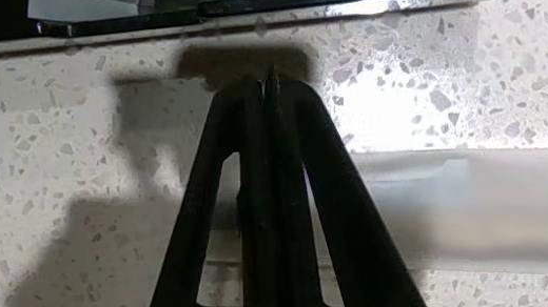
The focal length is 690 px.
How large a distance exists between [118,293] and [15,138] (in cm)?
6.6

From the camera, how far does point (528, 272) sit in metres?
0.225

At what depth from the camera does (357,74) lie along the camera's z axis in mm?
229

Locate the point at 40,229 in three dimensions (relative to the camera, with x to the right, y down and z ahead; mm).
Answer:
(-82, 27, 235)

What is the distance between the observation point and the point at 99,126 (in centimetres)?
23.3

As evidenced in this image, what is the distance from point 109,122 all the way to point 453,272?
0.125 m

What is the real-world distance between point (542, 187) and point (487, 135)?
0.023 meters

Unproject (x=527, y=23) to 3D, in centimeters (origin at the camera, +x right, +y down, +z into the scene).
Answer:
(8.0, -4.2, 22.6)

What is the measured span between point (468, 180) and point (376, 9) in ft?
0.196

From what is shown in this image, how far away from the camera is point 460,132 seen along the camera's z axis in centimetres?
22.7

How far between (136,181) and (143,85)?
0.033 meters

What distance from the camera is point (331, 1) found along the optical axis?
186 millimetres

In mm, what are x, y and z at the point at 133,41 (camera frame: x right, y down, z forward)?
(-48, -38, 231)

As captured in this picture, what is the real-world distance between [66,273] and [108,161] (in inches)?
1.67

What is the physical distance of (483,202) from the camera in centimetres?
21.8

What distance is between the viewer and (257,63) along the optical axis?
23.0 cm

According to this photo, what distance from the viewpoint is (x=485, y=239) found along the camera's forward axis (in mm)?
219

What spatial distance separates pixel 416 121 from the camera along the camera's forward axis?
0.228 m
